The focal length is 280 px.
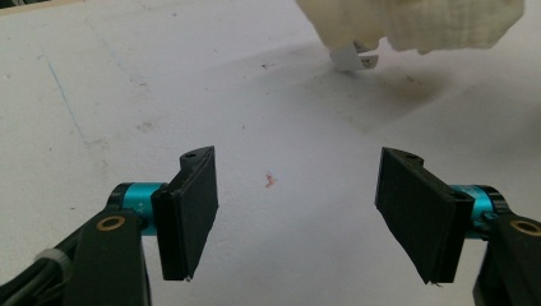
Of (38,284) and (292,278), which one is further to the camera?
(292,278)

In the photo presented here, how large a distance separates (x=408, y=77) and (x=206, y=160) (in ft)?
0.843

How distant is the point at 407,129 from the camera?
0.229 m

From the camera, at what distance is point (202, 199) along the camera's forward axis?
0.089 meters

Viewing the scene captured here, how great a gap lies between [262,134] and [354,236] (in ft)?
0.328

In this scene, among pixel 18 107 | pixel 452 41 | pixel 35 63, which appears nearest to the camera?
pixel 452 41

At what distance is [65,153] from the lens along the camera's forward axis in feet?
0.642

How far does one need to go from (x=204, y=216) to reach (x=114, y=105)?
187 millimetres

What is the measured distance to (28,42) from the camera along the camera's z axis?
285 millimetres

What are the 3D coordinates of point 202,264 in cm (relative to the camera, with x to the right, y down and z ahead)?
(-3.8, 6.1, 15.2)

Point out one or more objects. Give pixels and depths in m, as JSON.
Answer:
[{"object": "cloth", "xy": [421, 22], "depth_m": 0.200}]

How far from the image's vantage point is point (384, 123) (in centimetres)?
23.3

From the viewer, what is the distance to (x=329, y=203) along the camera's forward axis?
0.181 meters

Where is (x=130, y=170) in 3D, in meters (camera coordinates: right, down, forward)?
(-0.096, 0.012, 0.189)

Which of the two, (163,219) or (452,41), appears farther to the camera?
(452,41)

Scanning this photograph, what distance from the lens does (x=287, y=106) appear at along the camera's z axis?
0.239 m

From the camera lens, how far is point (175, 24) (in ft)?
1.061

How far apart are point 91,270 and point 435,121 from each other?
260 mm
